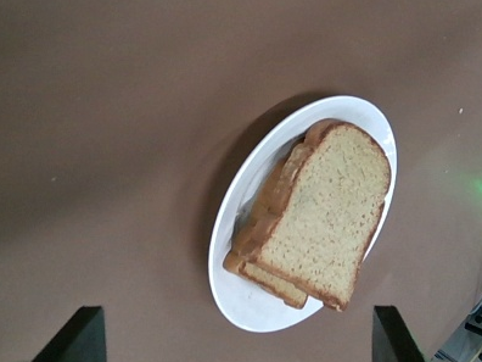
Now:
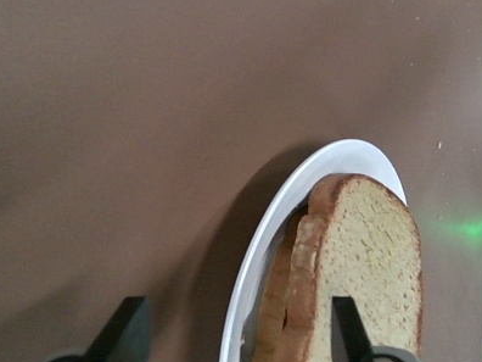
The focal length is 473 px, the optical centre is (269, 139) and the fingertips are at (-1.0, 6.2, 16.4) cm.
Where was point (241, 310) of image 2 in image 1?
[238, 194]
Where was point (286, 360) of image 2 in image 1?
[260, 230]
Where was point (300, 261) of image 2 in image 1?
[286, 173]
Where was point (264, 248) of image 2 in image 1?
[264, 158]
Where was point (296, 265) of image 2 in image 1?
[283, 174]
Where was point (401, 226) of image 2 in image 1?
[376, 167]
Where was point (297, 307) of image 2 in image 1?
[276, 201]
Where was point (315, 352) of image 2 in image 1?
[280, 231]
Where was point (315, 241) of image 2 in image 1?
[299, 162]
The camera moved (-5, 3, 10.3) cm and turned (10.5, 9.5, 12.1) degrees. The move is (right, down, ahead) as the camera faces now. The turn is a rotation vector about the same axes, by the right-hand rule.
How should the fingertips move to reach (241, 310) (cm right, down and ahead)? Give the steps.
Same point in image 1: (238, 194)
Lens distortion: small
Without the rotation = (238, 194) rotated by (-10.5, -9.5, -12.1) degrees = (178, 301)
Parallax in x = 178 - 241 = -63 px
Pixels from centre = 178 - 269 = -91 px
Depth = (focal length × move right - pixels from centre × move ahead) / parallax = (473 × (-5) - (-91) × 10.3) / (-63) = (-2365 - (-937.3)) / (-63) = -1427.7 / (-63) = 22.7 cm
Right of the camera = (x - centre x) × depth / focal length = (241 - 269) × 22.7 / 473 = -1.3 cm
Down from the camera = (y - centre y) × depth / focal length = (310 - 139) × 22.7 / 473 = 8.2 cm
Offset = (right, down, depth) - fingertips = (-1.3, 8.2, 22.7) - (-1.0, 6.2, 16.4) = (-0.3, 2.0, 6.3) cm
Is that point where the fingertips would close? no
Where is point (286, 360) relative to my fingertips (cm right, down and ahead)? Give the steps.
Same point in image 1: (260, 230)
Lens distortion: small
Without the rotation = (260, 230) rotated by (-10.5, -9.5, -12.1) degrees = (209, 334)
Parallax in x = 209 - 286 = -77 px
Pixels from centre = 209 - 269 = -60 px
Depth = (focal length × move right - pixels from centre × move ahead) / parallax = (473 × (-5) - (-60) × 10.3) / (-77) = (-2365 - (-618)) / (-77) = -1747 / (-77) = 22.7 cm
Right of the camera = (x - centre x) × depth / focal length = (286 - 269) × 22.7 / 473 = 0.8 cm
Down from the camera = (y - centre y) × depth / focal length = (360 - 139) × 22.7 / 473 = 10.6 cm
Offset = (right, down, depth) - fingertips = (0.8, 10.6, 22.7) - (-1.0, 6.2, 16.4) = (1.8, 4.4, 6.3) cm
Is that point where the fingertips would close? no
